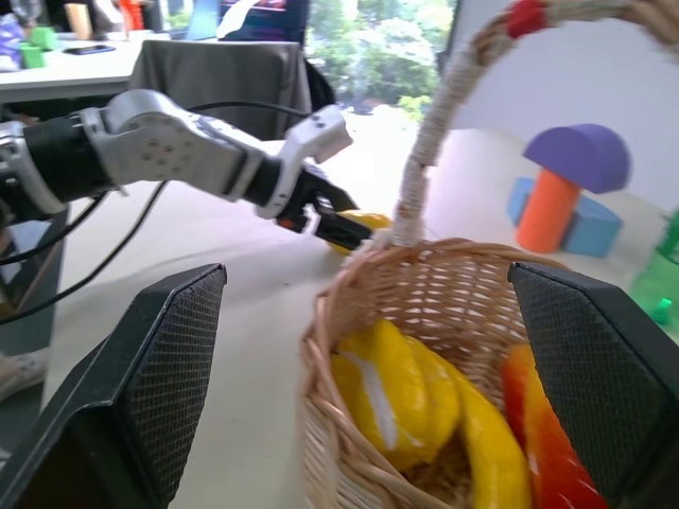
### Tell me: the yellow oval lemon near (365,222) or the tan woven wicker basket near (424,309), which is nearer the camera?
The tan woven wicker basket

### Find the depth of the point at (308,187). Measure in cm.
About 37.8 centimeters

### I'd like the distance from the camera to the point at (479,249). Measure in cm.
About 28.5 centimeters

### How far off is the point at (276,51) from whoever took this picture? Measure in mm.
About 970 millimeters

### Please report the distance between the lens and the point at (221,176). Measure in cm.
About 34.1 centimeters

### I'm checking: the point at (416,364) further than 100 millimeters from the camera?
Yes

